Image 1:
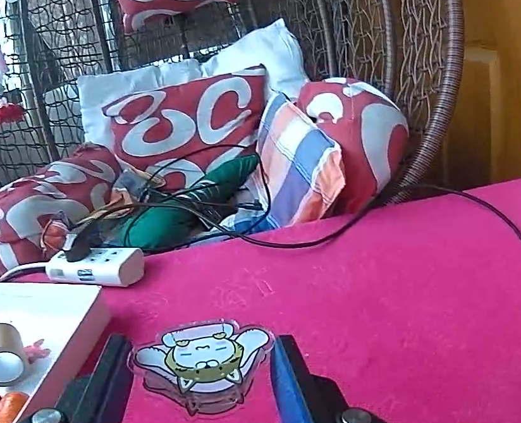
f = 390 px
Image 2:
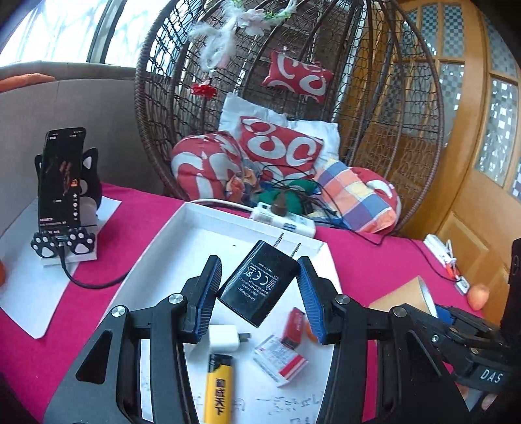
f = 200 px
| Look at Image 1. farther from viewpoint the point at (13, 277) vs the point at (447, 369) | the point at (13, 277) |
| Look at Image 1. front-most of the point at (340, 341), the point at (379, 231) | the point at (340, 341) |
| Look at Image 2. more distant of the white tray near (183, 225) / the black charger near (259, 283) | the white tray |
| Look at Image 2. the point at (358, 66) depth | 25.9 inches |
